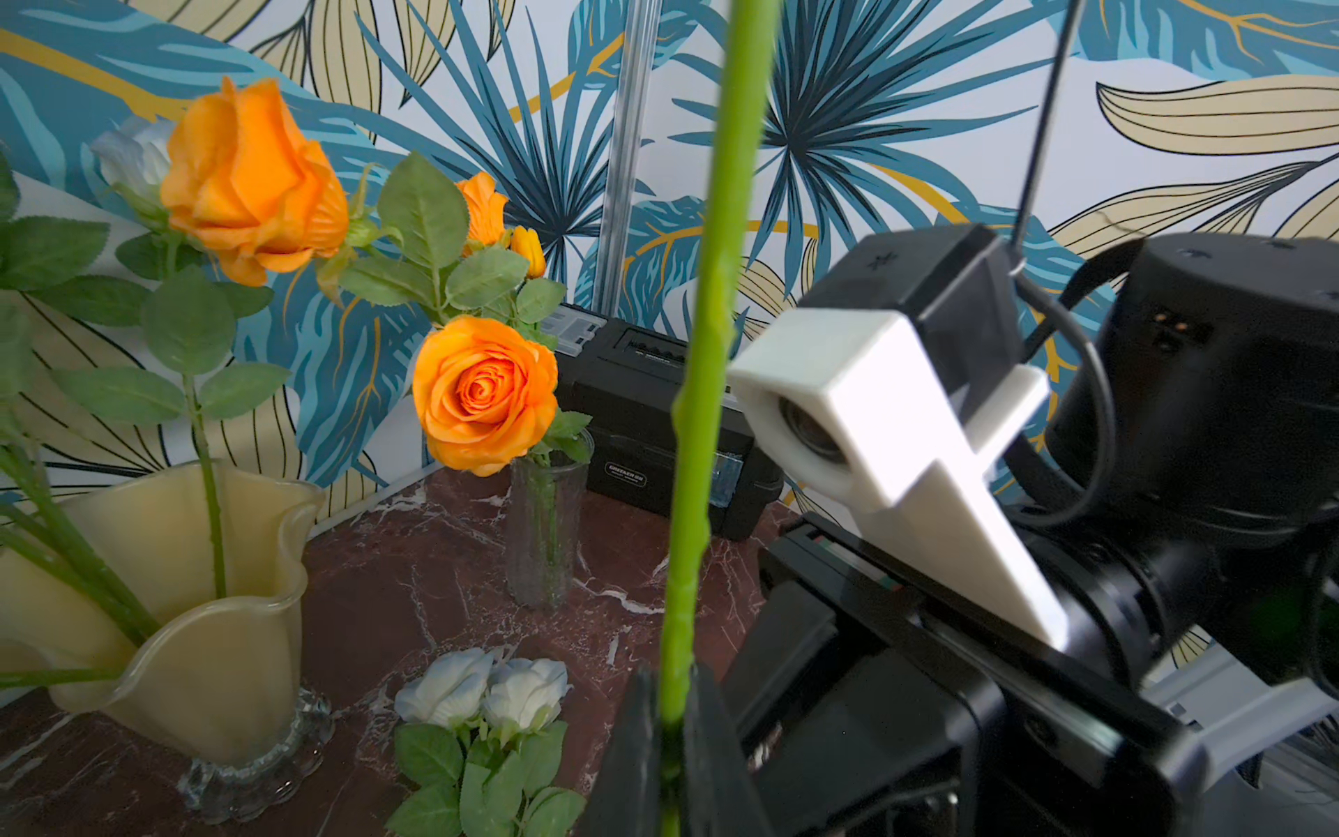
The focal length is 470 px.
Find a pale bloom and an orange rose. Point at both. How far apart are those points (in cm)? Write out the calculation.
Pale bloom: pixel (134, 157), depth ≈ 28.1 cm
Orange rose: pixel (482, 395), depth ≈ 22.1 cm
Offset in the image plane ≈ 27.0 cm
Depth offset = 28.1 − 22.1 = 6.0 cm
Distance = √(offset in the image plane² + depth offset²) = √(27.0² + 6.0²) = 27.7 cm
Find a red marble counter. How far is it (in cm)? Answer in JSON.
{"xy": [405, 580], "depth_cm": 52.0}
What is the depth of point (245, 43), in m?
0.361
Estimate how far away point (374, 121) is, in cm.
45.6
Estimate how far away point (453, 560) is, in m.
0.553
